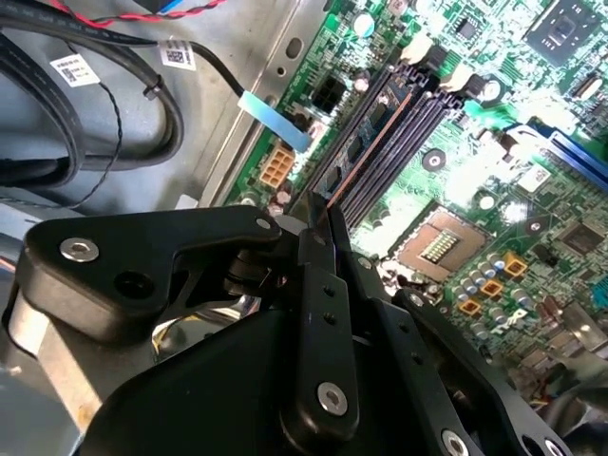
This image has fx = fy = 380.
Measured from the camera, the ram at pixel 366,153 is 17.9 cm away.
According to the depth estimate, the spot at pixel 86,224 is 7.7 cm from the camera.
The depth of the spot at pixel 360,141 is 17.7 cm.
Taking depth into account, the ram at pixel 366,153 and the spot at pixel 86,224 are 13.2 cm apart.
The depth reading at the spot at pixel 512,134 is 16.8 cm.
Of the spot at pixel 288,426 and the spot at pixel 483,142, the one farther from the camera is the spot at pixel 483,142.
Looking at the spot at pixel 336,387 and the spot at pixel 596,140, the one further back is the spot at pixel 596,140.
